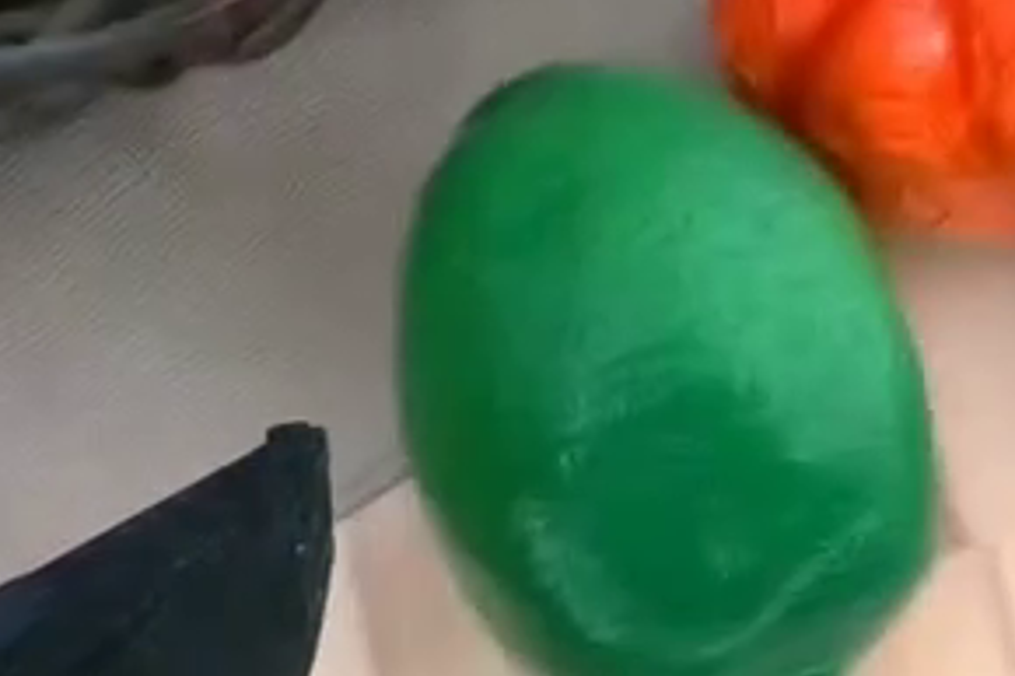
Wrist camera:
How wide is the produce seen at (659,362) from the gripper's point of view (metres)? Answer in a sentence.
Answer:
The span of the produce seen at (659,362) from edge to edge is 0.067 metres.
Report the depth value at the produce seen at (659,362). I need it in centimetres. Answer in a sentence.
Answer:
Measured from the camera, the produce seen at (659,362) is 11.5 centimetres away.
